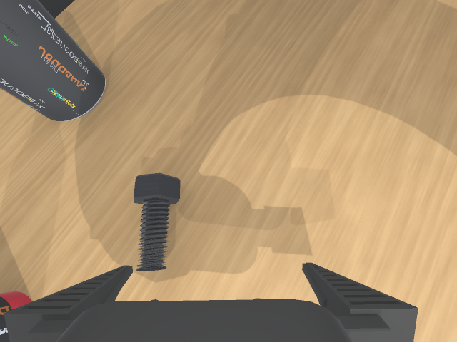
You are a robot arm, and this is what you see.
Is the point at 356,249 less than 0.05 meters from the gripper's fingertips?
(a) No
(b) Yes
a

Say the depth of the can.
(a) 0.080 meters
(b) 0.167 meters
b

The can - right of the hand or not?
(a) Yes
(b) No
b

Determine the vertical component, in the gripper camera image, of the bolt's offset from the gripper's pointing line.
Up 0.019 meters.

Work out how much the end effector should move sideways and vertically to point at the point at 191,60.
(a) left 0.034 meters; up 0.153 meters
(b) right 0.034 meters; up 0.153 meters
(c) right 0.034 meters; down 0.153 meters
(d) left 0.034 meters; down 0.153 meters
a

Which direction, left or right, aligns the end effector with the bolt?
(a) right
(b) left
b

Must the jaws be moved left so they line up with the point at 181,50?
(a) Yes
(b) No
a

